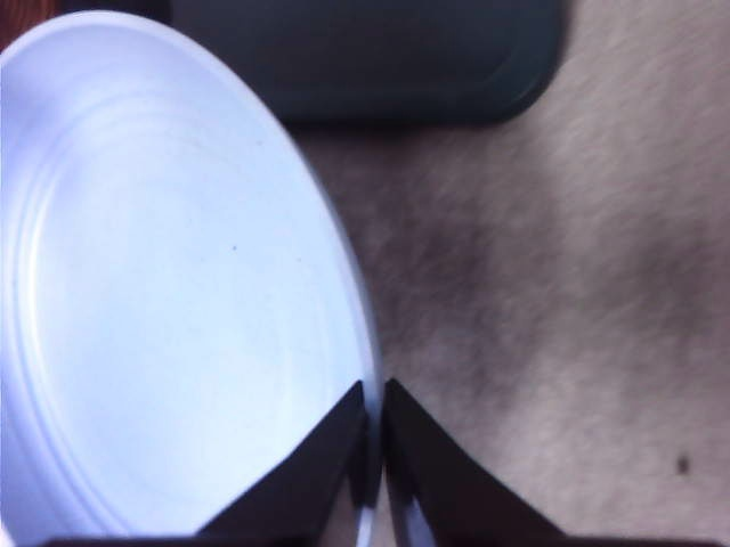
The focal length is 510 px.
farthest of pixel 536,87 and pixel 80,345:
Pixel 80,345
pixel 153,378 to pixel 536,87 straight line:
15.4 cm
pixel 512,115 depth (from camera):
15.9 cm
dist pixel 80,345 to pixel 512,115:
17.2 cm
